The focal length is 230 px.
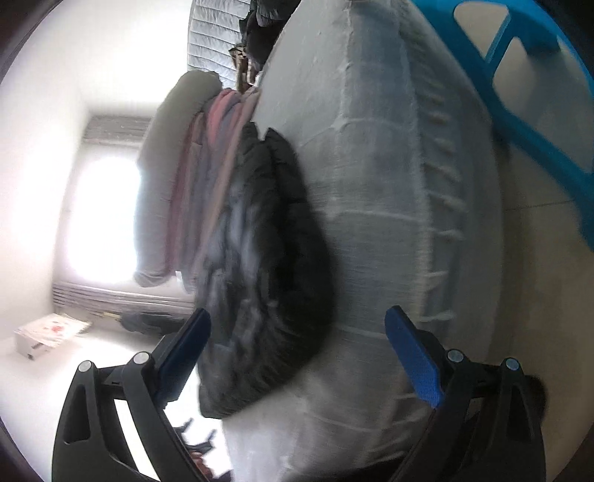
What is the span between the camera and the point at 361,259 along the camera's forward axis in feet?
0.441

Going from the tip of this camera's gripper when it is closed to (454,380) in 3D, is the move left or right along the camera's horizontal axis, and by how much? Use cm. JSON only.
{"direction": "right", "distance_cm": 5.2}

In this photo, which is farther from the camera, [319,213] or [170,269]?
[170,269]

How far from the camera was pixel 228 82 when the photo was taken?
1.501 metres

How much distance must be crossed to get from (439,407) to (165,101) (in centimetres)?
81.9

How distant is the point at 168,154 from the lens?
0.602m

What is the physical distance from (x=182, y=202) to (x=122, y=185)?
2128mm

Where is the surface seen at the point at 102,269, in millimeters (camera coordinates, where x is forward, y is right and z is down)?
(1835, -2182, 264)

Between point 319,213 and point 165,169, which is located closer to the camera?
point 319,213

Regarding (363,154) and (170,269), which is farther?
(170,269)

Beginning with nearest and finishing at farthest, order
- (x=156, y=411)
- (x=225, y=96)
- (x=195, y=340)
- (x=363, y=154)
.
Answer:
(x=156, y=411)
(x=195, y=340)
(x=363, y=154)
(x=225, y=96)

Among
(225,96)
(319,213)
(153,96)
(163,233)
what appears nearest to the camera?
(319,213)

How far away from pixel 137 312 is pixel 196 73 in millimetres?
2330

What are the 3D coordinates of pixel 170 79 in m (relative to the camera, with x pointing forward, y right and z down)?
(1.578, -1.295, -1.701)

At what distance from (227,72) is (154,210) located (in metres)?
1.565

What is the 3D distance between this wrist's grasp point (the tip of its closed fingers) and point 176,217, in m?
0.731

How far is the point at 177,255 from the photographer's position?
2.545 ft

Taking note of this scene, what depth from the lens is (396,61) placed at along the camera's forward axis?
0.366 ft

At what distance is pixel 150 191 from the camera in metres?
0.625

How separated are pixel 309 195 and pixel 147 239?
74.6 cm

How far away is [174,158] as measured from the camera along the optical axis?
24.49 inches

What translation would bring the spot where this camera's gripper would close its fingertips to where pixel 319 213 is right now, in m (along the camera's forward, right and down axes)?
(0.036, 0.015, -0.060)

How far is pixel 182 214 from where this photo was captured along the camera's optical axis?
0.708m

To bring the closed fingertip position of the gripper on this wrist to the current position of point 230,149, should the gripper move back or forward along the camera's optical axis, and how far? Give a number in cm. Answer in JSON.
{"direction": "forward", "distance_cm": 49.7}

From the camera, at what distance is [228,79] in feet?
4.881

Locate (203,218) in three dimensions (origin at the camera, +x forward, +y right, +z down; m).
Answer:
(0.728, -0.322, -0.094)

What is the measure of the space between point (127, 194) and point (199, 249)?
2063 millimetres
